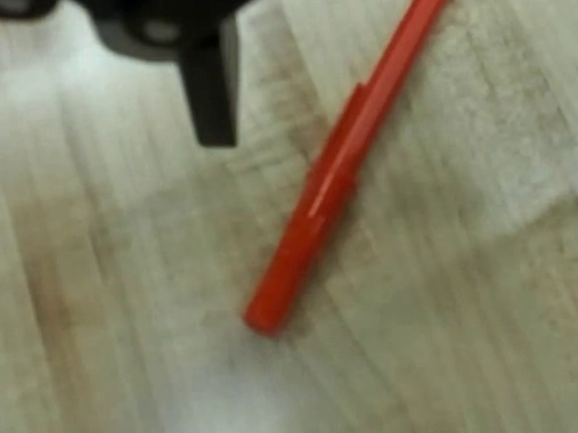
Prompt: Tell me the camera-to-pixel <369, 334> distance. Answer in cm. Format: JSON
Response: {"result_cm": 17}

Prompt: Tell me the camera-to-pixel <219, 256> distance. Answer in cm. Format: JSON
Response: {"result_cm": 18}

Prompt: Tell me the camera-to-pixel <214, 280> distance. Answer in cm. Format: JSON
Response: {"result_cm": 18}

